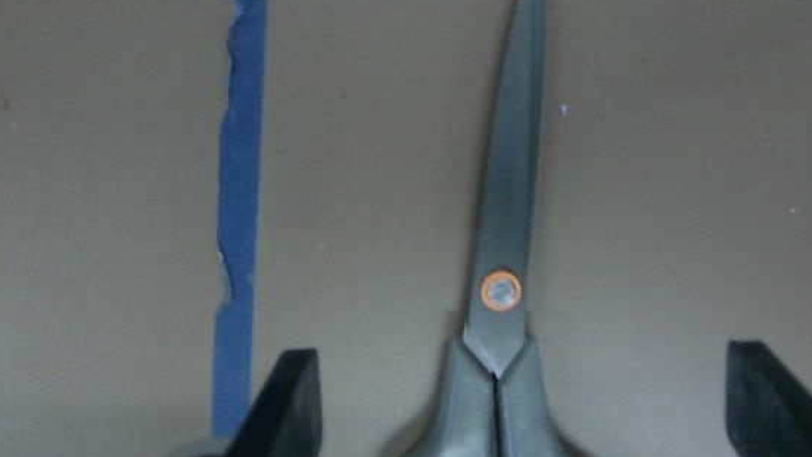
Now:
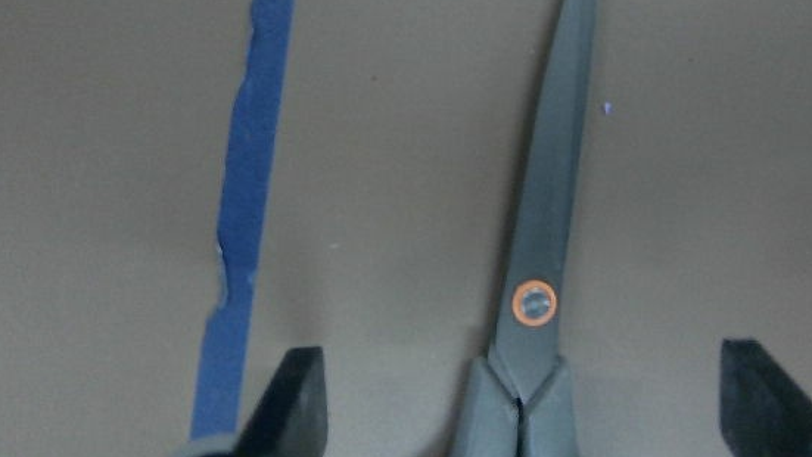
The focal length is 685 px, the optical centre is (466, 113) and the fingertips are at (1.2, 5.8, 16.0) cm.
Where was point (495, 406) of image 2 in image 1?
[470, 381]
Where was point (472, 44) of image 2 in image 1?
[432, 60]
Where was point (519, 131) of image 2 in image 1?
[481, 136]
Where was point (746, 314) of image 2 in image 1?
[710, 292]
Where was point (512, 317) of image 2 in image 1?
[481, 304]
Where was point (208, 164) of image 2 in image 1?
[203, 182]
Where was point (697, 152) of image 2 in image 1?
[654, 146]
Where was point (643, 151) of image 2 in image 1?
[600, 147]
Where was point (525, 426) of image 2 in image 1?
[499, 396]
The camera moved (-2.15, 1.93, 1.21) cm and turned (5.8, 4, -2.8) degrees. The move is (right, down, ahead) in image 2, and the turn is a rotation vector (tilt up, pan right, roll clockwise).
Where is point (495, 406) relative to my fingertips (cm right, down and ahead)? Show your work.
Match in image 1: (470, 381)
Lens distortion: small
Without the rotation = (470, 381) rotated by (-5.8, -4, 2.8) degrees = (406, 464)
Disparity in x = 406 - 495 = -89 px
Pixels from centre = 406 - 466 = -60 px
Depth = (focal length * move right - pixels from centre * move ahead) / disparity = (685 * (-2.15) - (-60) * 1.21) / (-89) = (-1472.75 - (-72.6)) / (-89) = -1400.15 / (-89) = 15.7 cm
Right of the camera = (x - centre x) * depth / focal length = (495 - 466) * 15.7 / 685 = 0.7 cm
Down from the camera = (y - centre y) * depth / focal length = (406 - 113) * 15.7 / 685 = 6.7 cm
From the fingertips = (right, down, depth) - fingertips = (0.7, 6.7, 15.7) - (1.2, 5.8, 16.0) = (-0.5, 0.9, -0.3) cm
Between the fingers? yes
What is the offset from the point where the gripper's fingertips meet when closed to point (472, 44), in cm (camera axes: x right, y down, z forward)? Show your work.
Match in image 1: (432, 60)
Lens distortion: small
Without the rotation = (432, 60) rotated by (-5.8, -4, 2.8) degrees = (385, 127)
Disparity in x = 385 - 472 = -87 px
Pixels from centre = 385 - 466 = -81 px
Depth = (focal length * move right - pixels from centre * move ahead) / disparity = (685 * (-2.15) - (-81) * 1.21) / (-87) = (-1472.75 - (-98.01)) / (-87) = -1374.74 / (-87) = 15.8 cm
Right of the camera = (x - centre x) * depth / focal length = (472 - 466) * 15.8 / 685 = 0.1 cm
Down from the camera = (y - centre y) * depth / focal length = (44 - 113) * 15.8 / 685 = -1.6 cm
From the fingertips = (right, down, depth) - fingertips = (0.1, -1.6, 15.8) - (1.2, 5.8, 16.0) = (-1.1, -7.4, -0.2) cm
Between the fingers? no
